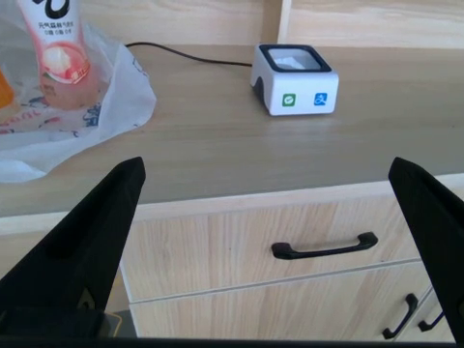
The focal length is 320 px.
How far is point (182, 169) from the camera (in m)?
0.318
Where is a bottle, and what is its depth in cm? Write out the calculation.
Location: (67, 72)
Edge pixels: (37, 58), (84, 46)
Size in the image = sqrt((84 - 37)^2 + (58 - 46)^2) = 49 px
Real size: about 5.3 cm
Distance from the camera = focal length * real size / size in the image = 320 * 5.3 / 49 = 34.6 cm
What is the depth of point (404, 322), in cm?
52.6
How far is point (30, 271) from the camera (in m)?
0.072
